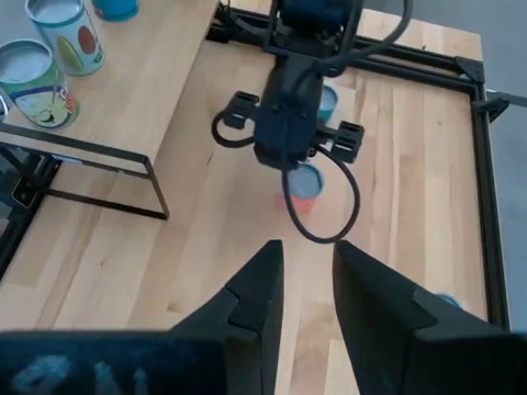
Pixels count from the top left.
(1) gripper aperture needed for the can at pixel (23, 70)? Tell me briefly.
Solution: Best guess: 0.060 m.
(2) What distance is the can at pixel (23, 70) from the camera at? Tell me briefly.
Solution: Depth: 0.375 m.
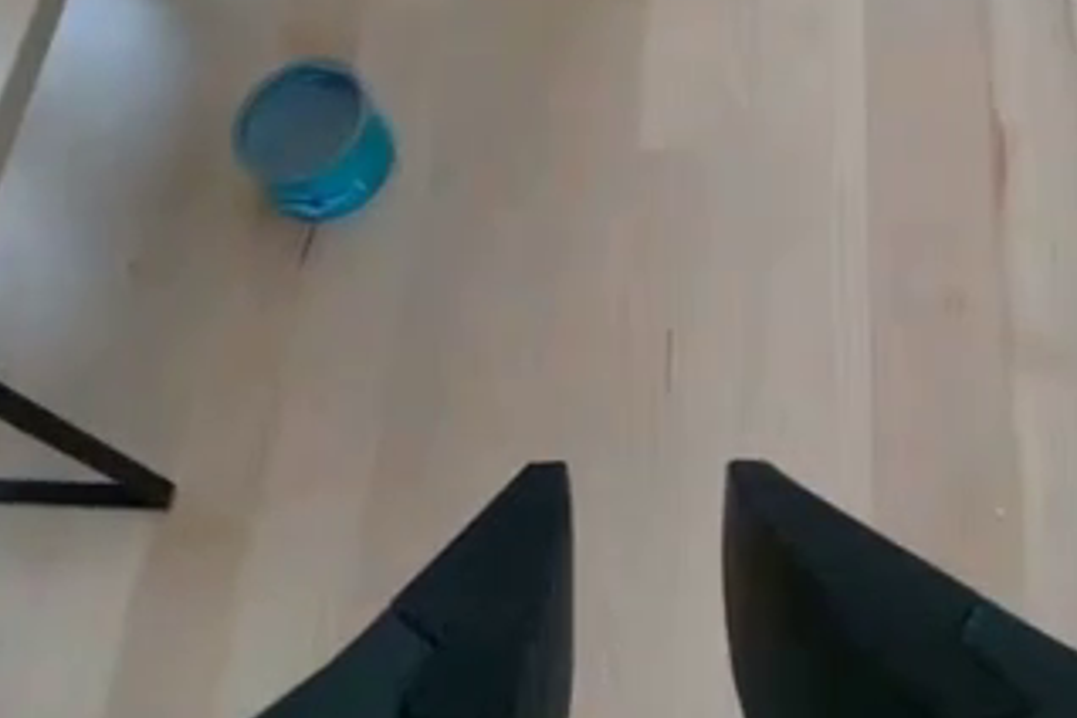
(3) gripper aperture needed for the teal can at pixel (309, 130)? Tell me briefly.
Solution: Best guess: 0.060 m.
(4) What distance is the teal can at pixel (309, 130) from the camera at? Tell me briefly.
Solution: Depth: 0.480 m.
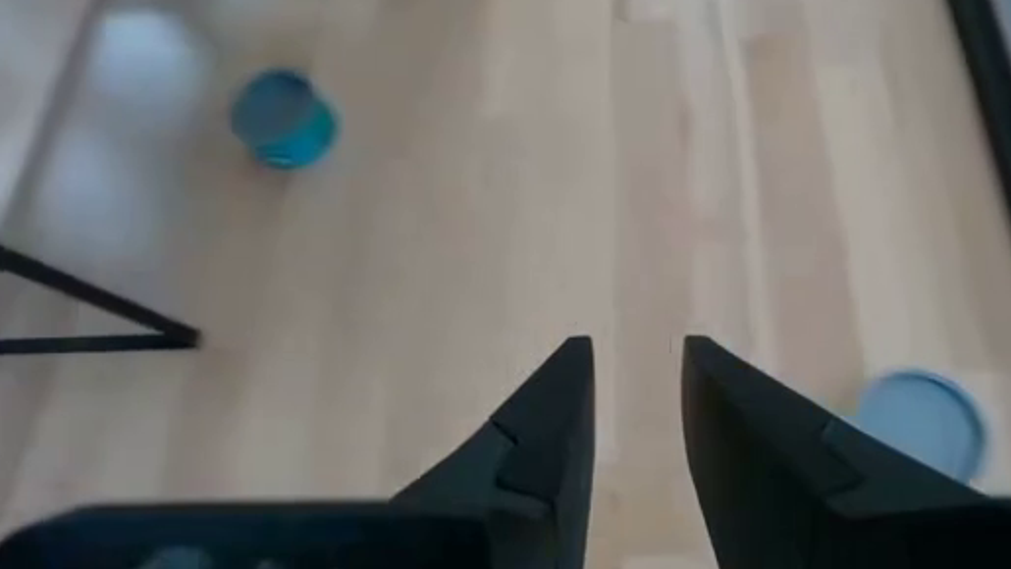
(5) What distance is the teal can at pixel (283, 112) from the camera at? Tell me briefly.
Solution: Depth: 0.449 m.
